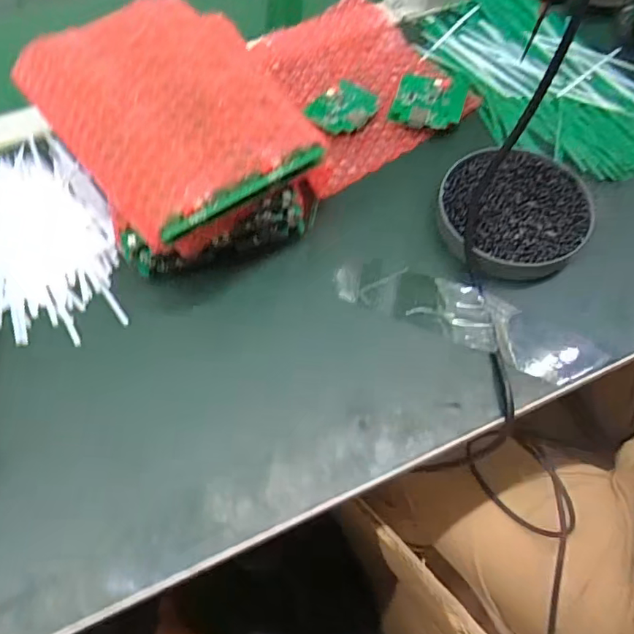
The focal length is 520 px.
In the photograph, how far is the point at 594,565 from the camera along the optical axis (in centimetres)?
45.6

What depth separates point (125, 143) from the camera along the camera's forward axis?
335mm

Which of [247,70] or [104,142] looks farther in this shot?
[247,70]

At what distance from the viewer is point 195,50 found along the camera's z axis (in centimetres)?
38.8

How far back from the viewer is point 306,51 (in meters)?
0.516

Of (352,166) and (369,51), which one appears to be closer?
(352,166)

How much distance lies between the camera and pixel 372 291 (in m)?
0.388

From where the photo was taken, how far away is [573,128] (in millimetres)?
460

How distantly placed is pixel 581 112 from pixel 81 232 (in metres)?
0.447

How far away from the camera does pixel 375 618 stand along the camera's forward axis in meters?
0.769

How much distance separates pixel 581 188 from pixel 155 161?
1.067 feet

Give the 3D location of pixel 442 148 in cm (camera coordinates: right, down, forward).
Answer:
(11.1, -14.9, 45.6)

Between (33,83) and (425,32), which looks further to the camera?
(425,32)

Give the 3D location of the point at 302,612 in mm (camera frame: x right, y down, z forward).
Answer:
(-22, 436, 761)

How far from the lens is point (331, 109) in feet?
1.536

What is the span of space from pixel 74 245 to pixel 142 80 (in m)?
0.135

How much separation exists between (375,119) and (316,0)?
577 millimetres

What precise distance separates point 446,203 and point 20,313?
13.16 inches

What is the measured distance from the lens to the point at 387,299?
0.385 metres

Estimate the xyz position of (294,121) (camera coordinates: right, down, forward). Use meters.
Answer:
(-0.015, -0.136, 0.359)

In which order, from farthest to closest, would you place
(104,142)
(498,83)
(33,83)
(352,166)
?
(498,83), (352,166), (33,83), (104,142)

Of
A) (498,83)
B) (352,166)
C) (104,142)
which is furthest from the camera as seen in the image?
(498,83)

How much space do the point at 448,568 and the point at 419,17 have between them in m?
0.583
